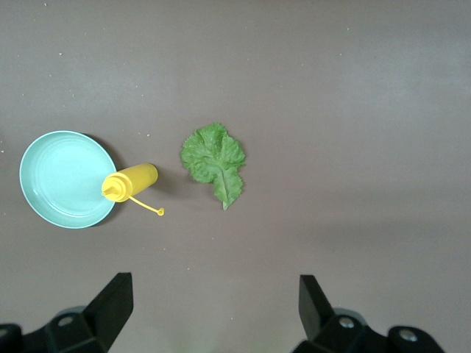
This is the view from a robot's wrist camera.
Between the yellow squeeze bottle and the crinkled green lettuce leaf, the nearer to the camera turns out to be the yellow squeeze bottle.
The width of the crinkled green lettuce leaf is 145mm.
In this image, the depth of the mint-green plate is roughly 580mm.
